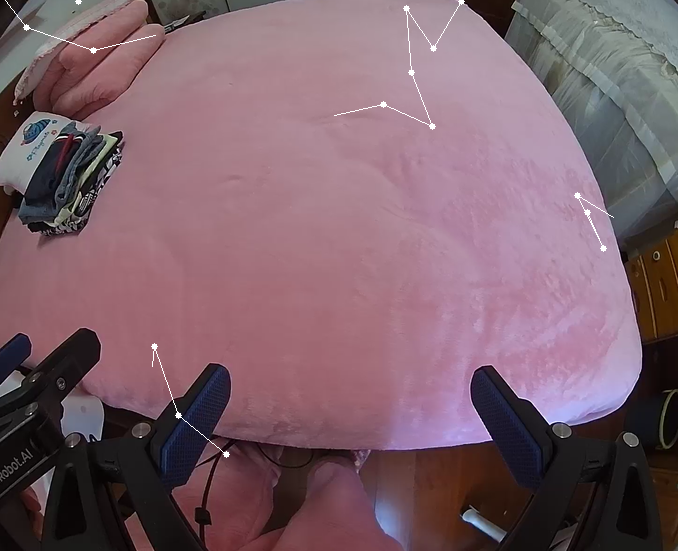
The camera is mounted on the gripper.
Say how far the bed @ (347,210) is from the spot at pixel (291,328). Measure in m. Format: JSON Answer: {"answer_m": 0.171}
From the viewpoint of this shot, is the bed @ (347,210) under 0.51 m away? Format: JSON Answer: {"answer": true}
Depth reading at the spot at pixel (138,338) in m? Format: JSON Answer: {"answer_m": 0.325}
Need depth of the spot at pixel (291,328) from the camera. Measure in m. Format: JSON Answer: {"answer_m": 0.323}
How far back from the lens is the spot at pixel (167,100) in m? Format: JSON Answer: {"answer_m": 0.588}
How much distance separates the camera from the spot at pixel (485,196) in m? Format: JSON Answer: {"answer_m": 0.380}
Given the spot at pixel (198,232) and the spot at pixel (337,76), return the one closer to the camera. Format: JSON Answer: {"answer": "spot at pixel (198,232)"}
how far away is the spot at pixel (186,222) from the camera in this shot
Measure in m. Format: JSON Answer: {"answer_m": 0.393}
